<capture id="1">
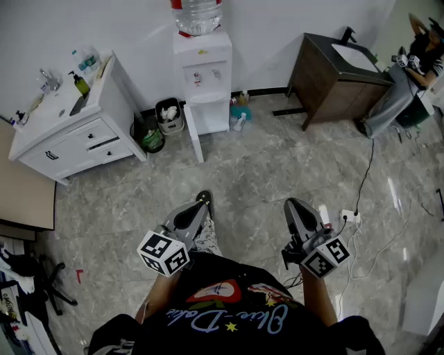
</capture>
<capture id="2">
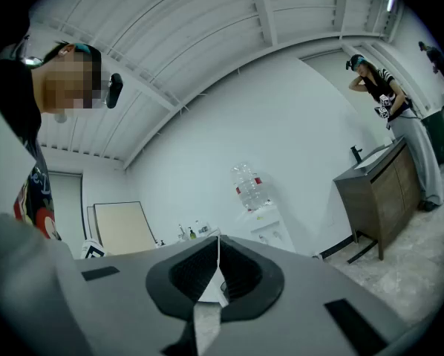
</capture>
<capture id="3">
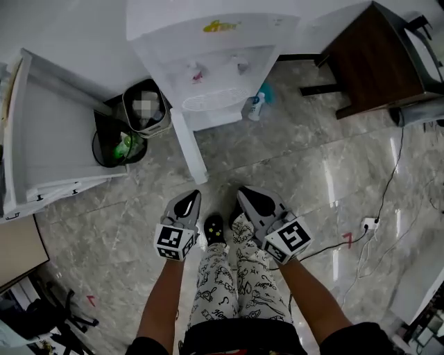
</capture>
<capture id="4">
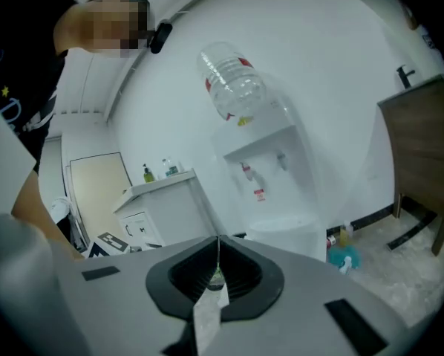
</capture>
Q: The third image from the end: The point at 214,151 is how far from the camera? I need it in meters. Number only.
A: 1.45
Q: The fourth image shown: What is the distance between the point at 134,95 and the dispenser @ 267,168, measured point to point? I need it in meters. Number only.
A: 2.03
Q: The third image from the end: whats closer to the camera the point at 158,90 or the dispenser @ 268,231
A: dispenser @ 268,231
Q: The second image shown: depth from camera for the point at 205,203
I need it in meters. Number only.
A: 1.42
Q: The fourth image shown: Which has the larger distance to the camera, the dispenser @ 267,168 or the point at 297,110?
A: point at 297,110
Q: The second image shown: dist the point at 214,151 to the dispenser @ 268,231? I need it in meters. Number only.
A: 1.11
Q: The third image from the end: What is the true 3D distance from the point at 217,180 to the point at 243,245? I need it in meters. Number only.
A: 1.31
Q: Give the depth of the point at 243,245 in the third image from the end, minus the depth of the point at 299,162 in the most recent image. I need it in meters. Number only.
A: -0.22
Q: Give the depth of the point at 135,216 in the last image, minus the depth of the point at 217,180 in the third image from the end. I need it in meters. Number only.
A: -0.75
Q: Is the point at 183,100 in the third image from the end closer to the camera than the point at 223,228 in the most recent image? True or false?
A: false
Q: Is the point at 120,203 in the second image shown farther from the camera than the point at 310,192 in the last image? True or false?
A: true
